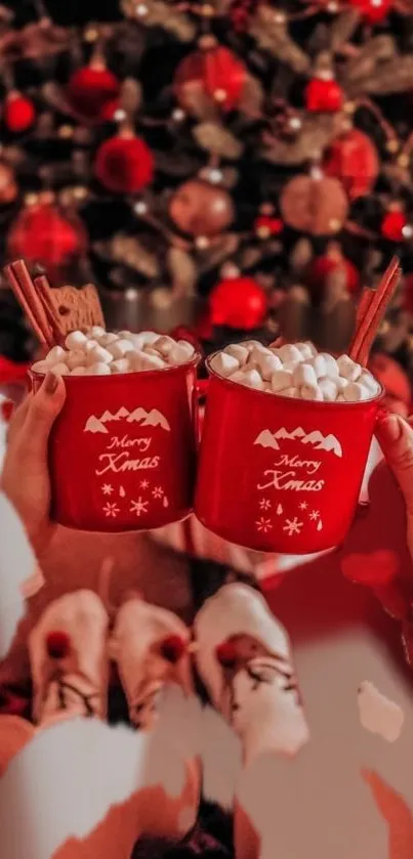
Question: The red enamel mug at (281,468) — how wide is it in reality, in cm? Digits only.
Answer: 7.8

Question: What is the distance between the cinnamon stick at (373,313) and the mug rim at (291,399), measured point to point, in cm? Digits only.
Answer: 8.5

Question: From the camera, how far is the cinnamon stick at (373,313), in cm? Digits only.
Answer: 63.7

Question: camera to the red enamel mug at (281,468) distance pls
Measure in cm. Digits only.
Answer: 58.7

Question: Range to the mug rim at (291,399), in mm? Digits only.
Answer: 580

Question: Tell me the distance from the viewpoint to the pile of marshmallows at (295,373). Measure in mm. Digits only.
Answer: 592

